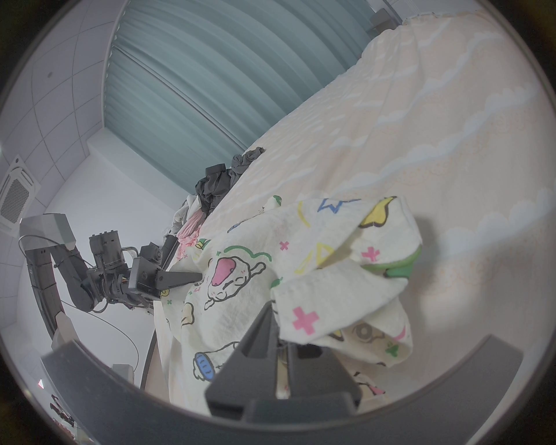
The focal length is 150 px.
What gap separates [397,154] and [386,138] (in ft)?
0.099

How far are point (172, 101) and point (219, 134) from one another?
27.72 inches

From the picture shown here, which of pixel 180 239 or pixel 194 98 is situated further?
pixel 194 98

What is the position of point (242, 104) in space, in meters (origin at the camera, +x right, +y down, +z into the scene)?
(-0.327, -1.101, 1.157)

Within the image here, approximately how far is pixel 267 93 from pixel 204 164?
4.283 ft

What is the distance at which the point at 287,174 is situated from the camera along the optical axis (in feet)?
0.879

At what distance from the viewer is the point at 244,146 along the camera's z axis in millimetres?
1542

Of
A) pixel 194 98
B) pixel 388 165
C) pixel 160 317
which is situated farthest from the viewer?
pixel 194 98

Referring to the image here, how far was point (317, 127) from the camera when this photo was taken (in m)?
0.303

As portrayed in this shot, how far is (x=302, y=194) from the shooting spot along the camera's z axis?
0.191m

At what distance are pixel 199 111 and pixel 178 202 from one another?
168.2cm

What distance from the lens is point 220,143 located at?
155.9 cm

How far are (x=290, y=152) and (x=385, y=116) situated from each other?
0.757 ft

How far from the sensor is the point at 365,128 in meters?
0.153

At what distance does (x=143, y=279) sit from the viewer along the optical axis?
15.5 centimetres

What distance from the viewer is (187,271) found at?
200 mm

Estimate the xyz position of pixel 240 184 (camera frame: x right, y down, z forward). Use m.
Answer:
(-0.145, -0.150, 0.563)

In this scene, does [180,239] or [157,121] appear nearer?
[180,239]

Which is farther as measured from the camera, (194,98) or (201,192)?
(194,98)

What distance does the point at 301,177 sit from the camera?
0.220 metres

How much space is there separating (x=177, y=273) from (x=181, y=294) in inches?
1.19

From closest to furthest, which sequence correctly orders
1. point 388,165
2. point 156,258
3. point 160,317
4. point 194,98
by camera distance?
point 388,165 < point 156,258 < point 160,317 < point 194,98

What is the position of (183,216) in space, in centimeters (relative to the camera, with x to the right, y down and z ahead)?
(-47.8, -3.2, 68.2)
